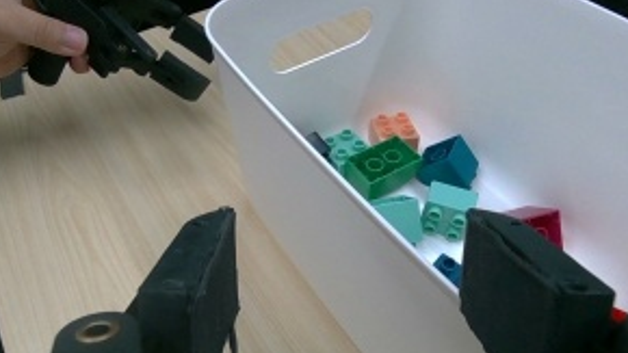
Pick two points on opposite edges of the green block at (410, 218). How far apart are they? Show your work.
Real size ≈ 3.5 cm
Edges: (388, 197), (424, 232)
Apparent size = √((424 - 388)² + (232 - 197)²) = 50 px
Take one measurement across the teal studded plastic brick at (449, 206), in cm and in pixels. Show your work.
Real size ≈ 3.4 cm
Edges: (441, 235), (455, 187)
Apparent size = √((455 - 441)² + (235 - 187)²) = 50 px
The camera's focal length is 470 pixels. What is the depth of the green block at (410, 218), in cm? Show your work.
Distance = focal length × real size / apparent size = 470 × 3.5 / 50 = 32.9 cm
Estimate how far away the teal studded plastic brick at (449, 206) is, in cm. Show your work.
Distance = focal length × real size / apparent size = 470 × 3.4 / 50 = 32.0 cm
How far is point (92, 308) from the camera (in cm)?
30.6
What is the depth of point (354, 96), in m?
0.368
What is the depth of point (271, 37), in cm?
28.9
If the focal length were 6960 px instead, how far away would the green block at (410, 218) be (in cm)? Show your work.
Distance = focal length × real size / apparent size = 6960 × 3.5 / 50 = 487.2 cm
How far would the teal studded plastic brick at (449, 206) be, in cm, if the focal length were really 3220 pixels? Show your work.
Distance = focal length × real size / apparent size = 3220 × 3.4 / 50 = 219.0 cm
